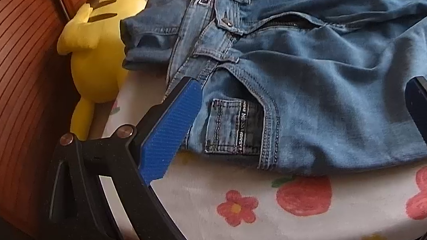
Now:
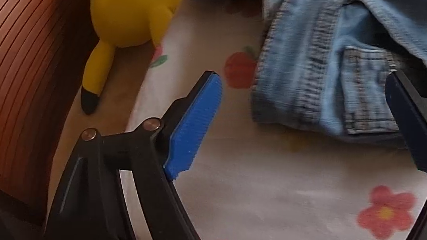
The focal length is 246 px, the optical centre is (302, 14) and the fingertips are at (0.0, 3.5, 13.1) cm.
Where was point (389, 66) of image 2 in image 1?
[242, 111]
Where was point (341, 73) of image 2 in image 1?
[208, 116]
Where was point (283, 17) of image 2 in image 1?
[174, 82]
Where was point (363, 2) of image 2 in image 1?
[227, 68]
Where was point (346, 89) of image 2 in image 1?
[208, 126]
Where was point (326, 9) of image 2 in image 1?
[201, 75]
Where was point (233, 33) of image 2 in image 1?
[159, 90]
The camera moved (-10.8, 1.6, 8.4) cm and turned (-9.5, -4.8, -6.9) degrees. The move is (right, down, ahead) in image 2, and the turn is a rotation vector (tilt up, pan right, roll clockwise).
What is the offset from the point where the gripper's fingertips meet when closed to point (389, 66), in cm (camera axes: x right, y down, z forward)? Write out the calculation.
Same point in image 1: (242, 111)
Lens distortion: too large to triangulate
Depth ≈ 16.0 cm
Right of the camera ≈ 6.0 cm
Down from the camera ≈ 3.6 cm
From the fingertips = (right, down, depth) − fingertips = (6.0, 3.6, 16.0) − (0.0, 3.5, 13.1) = (6.0, 0.1, 2.9) cm
Would the fingertips close on that exact spot? no
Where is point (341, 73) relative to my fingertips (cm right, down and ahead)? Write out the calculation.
Same point in image 1: (208, 116)
Lens distortion: too large to triangulate
Depth ≈ 15.5 cm
Right of the camera ≈ 2.5 cm
Down from the camera ≈ 3.9 cm
From the fingertips = (right, down, depth) − fingertips = (2.5, 3.9, 15.5) − (0.0, 3.5, 13.1) = (2.5, 0.4, 2.4) cm
Would the fingertips close on that exact spot? no
